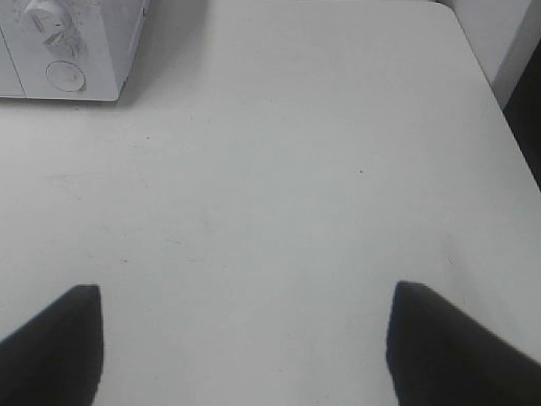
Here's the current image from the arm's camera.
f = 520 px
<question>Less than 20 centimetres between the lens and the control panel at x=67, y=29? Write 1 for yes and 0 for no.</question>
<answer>0</answer>
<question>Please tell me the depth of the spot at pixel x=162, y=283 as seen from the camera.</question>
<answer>40.6 centimetres</answer>
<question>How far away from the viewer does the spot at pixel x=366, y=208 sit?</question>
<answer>46.8 centimetres</answer>
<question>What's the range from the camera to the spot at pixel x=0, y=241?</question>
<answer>42.4 centimetres</answer>
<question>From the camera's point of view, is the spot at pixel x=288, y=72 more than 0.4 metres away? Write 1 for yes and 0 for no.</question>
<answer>1</answer>
